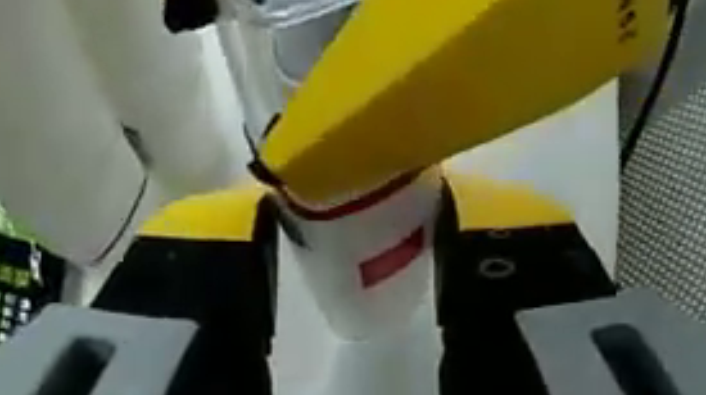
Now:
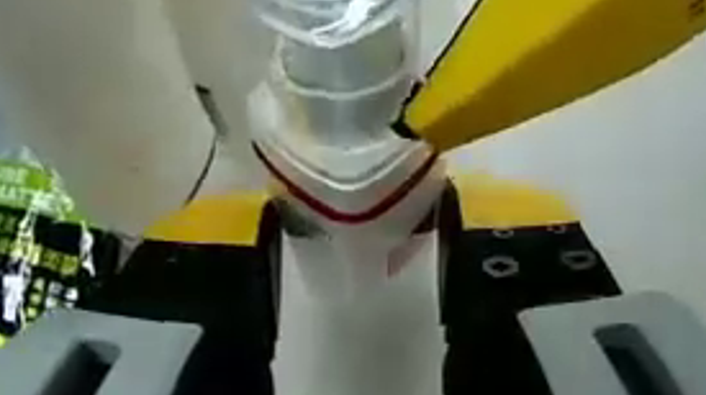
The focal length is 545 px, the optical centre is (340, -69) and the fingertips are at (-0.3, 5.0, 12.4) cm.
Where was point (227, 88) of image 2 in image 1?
[154, 126]
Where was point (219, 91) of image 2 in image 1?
[147, 129]
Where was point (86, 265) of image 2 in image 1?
[36, 278]
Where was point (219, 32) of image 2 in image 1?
[145, 83]
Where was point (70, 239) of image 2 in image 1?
[21, 255]
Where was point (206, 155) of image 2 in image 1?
[138, 186]
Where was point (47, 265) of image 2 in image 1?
[2, 278]
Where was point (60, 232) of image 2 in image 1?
[12, 247]
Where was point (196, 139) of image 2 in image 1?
[125, 177]
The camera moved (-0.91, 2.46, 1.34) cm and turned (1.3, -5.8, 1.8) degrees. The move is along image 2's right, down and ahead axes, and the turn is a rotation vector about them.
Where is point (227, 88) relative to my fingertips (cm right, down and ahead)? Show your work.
Match in image 1: (154, 126)
Lens distortion: too large to triangulate
Depth by eye ≈ 14.9 cm
Right of the camera ≈ -3.3 cm
Down from the camera ≈ 4.5 cm
From the fingertips = (right, down, depth) - fingertips = (-3.3, 4.5, 14.9) - (-0.3, 5.0, 12.4) = (-3.0, -0.5, 2.5) cm
Would closing now pinch that exact spot? no
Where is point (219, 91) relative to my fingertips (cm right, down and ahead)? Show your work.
Match in image 1: (147, 129)
Lens distortion: too large to triangulate
Depth by eye ≈ 14.8 cm
Right of the camera ≈ -3.5 cm
Down from the camera ≈ 4.6 cm
From the fingertips = (right, down, depth) - fingertips = (-3.5, 4.6, 14.8) - (-0.3, 5.0, 12.4) = (-3.2, -0.4, 2.4) cm
Would closing now pinch that exact spot? no
